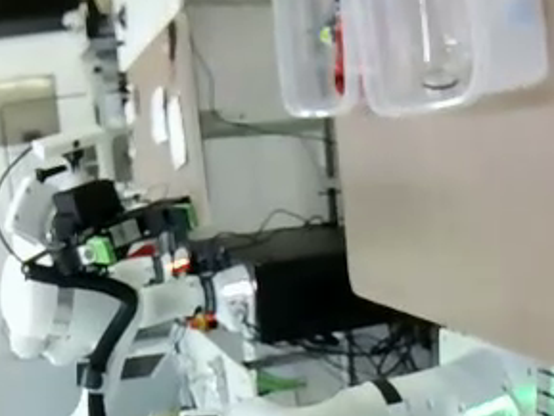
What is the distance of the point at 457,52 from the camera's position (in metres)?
0.725

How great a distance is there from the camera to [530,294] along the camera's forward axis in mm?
676

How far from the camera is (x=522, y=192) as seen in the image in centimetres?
67.5

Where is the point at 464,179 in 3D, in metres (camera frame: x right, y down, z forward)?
(0.212, -0.036, 0.770)

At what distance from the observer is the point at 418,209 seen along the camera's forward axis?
2.861ft

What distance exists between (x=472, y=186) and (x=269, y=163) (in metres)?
2.259

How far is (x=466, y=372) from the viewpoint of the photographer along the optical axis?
0.938m

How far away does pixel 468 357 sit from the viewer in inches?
38.51

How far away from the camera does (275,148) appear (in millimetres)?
2997

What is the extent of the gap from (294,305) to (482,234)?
1323 millimetres

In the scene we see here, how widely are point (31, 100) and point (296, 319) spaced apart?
382.1cm

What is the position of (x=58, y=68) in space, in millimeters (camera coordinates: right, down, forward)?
(-1657, -1119, 5148)

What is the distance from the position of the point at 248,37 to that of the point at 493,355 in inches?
89.84

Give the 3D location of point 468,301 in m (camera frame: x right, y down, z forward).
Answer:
(0.224, 0.104, 0.785)

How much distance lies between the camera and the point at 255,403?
0.917 meters

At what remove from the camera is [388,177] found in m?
0.940
